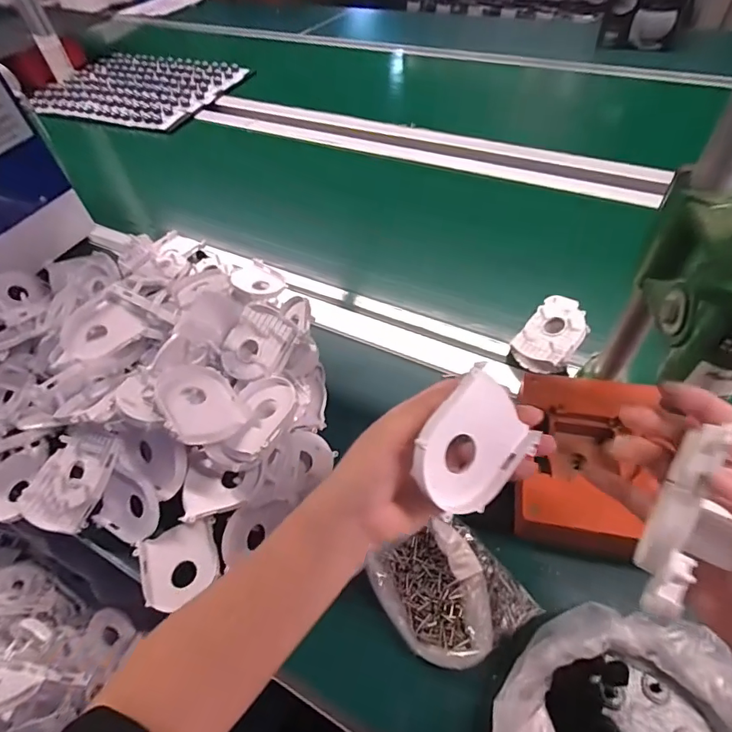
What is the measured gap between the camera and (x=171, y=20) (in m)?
1.478

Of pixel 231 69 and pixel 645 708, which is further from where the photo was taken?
pixel 231 69

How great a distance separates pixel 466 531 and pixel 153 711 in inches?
10.56

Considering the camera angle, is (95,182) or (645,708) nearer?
(645,708)

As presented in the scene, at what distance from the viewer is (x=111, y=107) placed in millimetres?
1034

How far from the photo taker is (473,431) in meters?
0.272

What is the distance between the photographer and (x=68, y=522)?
0.454 meters

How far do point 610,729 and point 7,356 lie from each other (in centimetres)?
70.0

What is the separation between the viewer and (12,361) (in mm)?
563

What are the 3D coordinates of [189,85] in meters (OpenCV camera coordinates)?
(-0.408, -0.646, 1.059)

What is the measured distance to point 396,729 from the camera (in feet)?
1.161

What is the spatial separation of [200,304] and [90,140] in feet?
3.227

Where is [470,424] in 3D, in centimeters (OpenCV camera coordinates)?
(6.1, 3.4, 26.8)

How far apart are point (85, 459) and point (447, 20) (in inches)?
89.55

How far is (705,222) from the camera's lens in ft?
0.967

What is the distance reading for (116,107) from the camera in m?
1.032

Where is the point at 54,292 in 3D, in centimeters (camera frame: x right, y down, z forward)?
(-39.9, -9.4, 58.6)

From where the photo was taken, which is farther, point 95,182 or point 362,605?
point 95,182

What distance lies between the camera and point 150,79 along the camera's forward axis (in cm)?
109.8

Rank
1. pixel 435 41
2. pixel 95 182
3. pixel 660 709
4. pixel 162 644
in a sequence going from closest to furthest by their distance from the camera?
pixel 162 644, pixel 660 709, pixel 95 182, pixel 435 41

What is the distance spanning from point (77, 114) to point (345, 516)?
1.174 metres

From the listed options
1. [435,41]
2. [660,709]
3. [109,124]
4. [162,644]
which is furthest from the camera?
[435,41]

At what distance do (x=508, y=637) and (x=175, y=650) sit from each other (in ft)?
0.827
